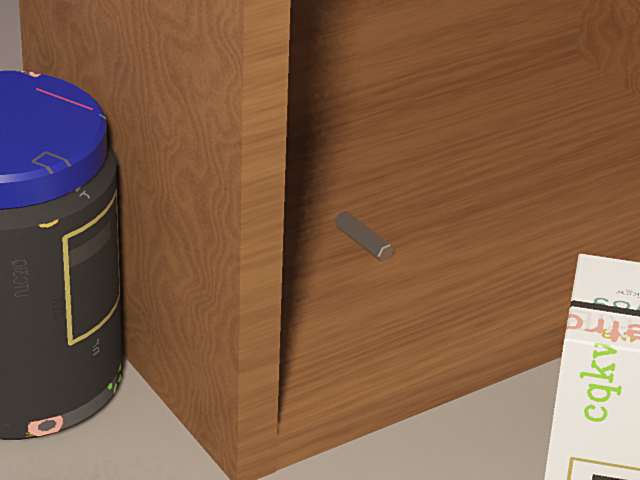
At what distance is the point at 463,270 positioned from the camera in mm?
814

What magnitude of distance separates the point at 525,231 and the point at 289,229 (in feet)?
0.35

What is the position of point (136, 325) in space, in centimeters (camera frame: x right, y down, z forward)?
(-7.5, 3.5, 76.3)

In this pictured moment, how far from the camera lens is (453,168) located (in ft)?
2.89

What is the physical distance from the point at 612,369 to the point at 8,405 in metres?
0.23

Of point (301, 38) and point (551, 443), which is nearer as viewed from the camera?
point (551, 443)

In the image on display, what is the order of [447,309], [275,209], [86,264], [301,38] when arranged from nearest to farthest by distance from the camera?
[275,209] → [86,264] → [447,309] → [301,38]

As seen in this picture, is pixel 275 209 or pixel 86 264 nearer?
pixel 275 209

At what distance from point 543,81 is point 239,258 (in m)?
0.34

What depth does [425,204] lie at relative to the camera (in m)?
0.85

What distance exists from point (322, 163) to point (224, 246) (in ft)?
0.72

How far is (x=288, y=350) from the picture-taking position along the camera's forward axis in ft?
2.51

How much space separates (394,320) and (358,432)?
0.194 ft

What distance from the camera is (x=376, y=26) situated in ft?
2.91

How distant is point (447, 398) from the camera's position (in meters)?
0.77

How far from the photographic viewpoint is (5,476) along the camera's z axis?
0.72m

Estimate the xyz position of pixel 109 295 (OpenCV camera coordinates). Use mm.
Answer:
(-82, 22, 726)

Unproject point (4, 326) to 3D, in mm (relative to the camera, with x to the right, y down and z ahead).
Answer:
(-118, 32, 699)

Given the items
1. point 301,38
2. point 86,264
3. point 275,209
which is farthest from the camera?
point 301,38

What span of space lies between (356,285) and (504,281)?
65 millimetres

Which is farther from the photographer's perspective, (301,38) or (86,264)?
(301,38)

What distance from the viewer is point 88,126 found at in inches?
27.40

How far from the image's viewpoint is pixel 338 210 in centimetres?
84.9
